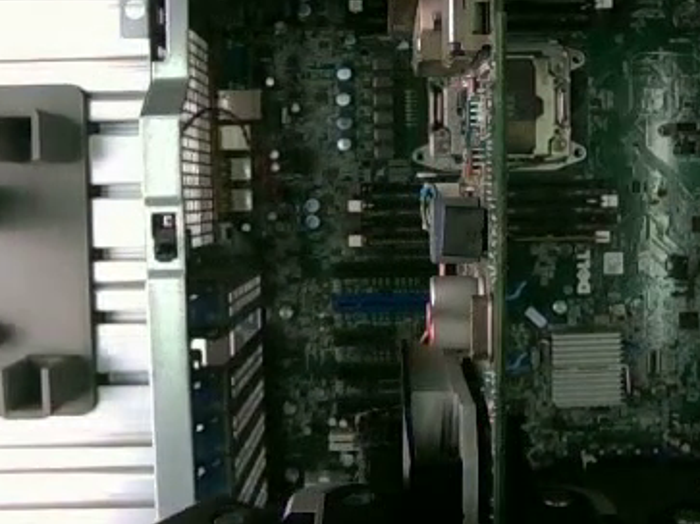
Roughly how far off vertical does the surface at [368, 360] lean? 88 degrees
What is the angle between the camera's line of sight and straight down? 7 degrees
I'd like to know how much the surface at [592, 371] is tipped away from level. 2 degrees
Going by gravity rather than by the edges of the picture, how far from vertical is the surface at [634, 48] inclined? 88 degrees
